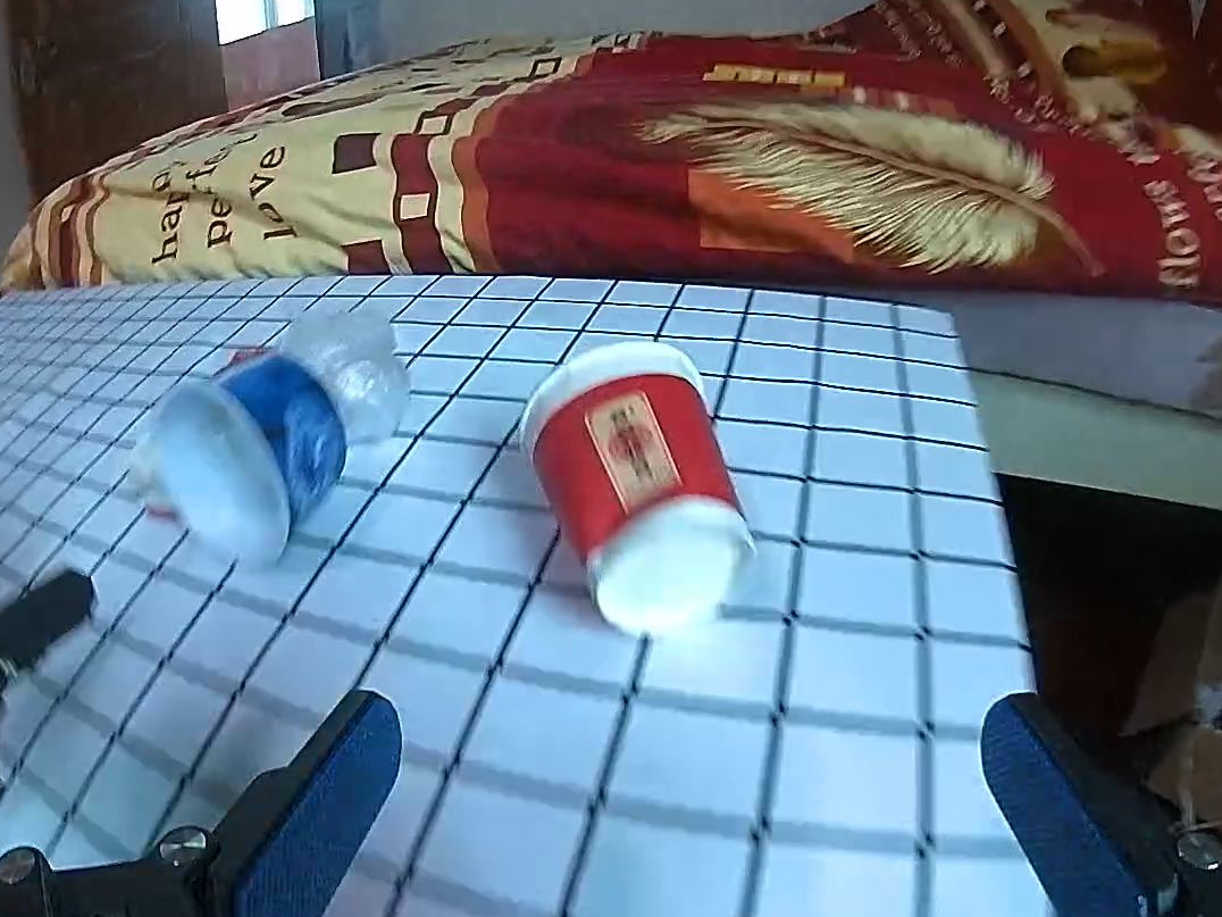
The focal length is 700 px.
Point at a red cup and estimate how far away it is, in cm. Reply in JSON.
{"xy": [643, 484], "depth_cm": 20.9}
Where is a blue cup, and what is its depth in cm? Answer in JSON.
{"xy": [251, 444], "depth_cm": 21.6}
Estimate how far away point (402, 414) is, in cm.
32.2
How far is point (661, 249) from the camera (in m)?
0.464
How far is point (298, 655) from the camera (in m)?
0.220
